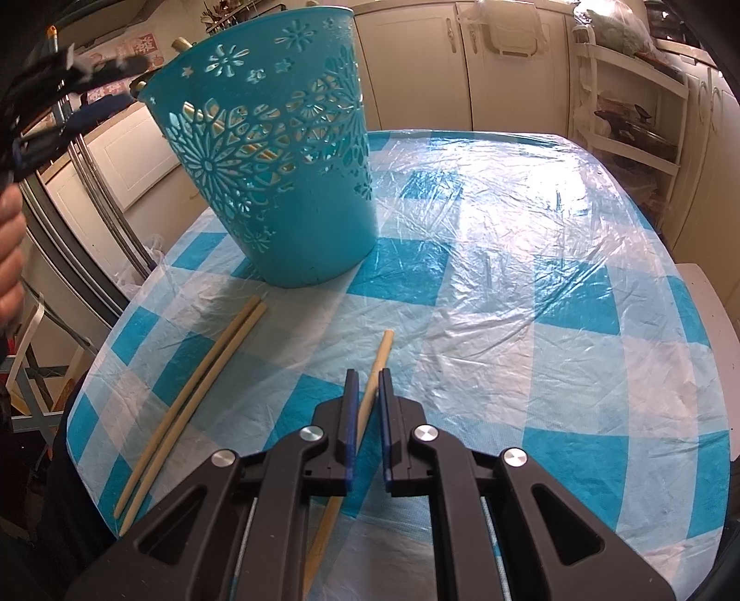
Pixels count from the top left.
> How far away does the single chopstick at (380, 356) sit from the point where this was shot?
The depth is 13.7 cm.
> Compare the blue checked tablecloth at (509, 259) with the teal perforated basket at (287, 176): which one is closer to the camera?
the teal perforated basket
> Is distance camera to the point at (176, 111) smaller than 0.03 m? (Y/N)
N
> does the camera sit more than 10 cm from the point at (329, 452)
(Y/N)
N
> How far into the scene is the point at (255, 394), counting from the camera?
Roughly 13.8 cm.
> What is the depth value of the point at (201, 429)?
I'd say 12.9 cm.
